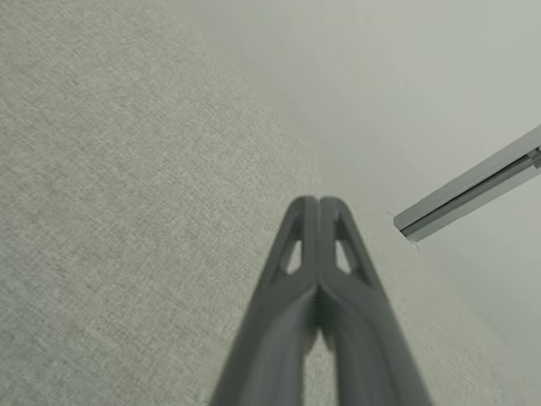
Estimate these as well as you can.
The photo places the surface at (x=490, y=57) at a depth of 0.615 metres.
Seen from the camera, the surface at (x=369, y=112) lies at a depth of 0.705 metres.
Straight-line distance, the surface at (x=68, y=251) to the surface at (x=369, y=112): 0.573 metres.
Of the surface at (x=68, y=251) and the surface at (x=171, y=50), the camera is closer to the surface at (x=68, y=251).
The distance from the surface at (x=490, y=57) to the surface at (x=69, y=146) is 0.575 metres.
The estimated depth of the surface at (x=484, y=250) from the camera is 0.772 metres.
